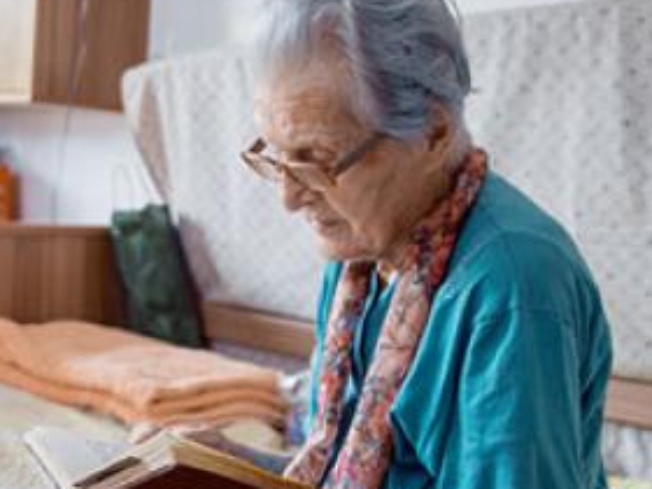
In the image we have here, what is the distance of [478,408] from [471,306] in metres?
0.08

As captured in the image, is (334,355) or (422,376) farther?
(334,355)

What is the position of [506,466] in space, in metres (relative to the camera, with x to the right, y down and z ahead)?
(0.13, 0.17, 0.86)

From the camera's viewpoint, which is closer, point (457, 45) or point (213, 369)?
point (457, 45)

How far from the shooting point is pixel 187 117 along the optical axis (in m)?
2.32

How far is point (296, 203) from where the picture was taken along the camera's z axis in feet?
3.55

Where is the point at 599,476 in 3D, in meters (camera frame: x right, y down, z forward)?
(0.24, 0.21, 1.05)

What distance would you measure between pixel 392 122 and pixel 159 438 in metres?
0.33

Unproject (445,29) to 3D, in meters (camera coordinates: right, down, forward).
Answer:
(0.10, -0.18, 1.02)

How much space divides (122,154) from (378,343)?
170 centimetres

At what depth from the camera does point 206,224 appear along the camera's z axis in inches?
91.8

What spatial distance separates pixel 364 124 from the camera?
3.28 feet

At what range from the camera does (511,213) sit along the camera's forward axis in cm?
99

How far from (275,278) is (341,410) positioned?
113cm

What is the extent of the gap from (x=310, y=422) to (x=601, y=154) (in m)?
0.85

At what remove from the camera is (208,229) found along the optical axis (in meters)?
2.33

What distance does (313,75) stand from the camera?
1.00m

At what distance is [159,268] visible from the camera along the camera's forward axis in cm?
231

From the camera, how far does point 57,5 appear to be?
242cm

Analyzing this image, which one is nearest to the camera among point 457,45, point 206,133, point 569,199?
point 457,45

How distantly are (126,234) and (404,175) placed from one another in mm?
1389

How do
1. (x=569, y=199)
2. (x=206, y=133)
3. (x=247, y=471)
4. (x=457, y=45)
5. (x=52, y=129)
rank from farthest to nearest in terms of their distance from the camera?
(x=52, y=129)
(x=206, y=133)
(x=569, y=199)
(x=457, y=45)
(x=247, y=471)
